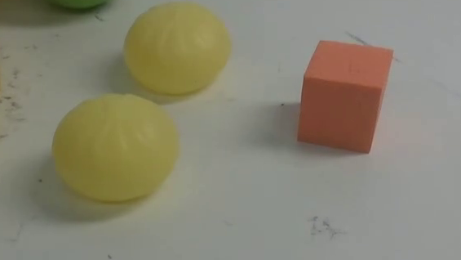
How wide is the matte orange cube at pixel (347, 70), for grasping purposes (m)? Roughly is fine. About 0.03 m
depth of the matte orange cube at pixel (347, 70)
(in m) Roughly is fine. About 0.33 m
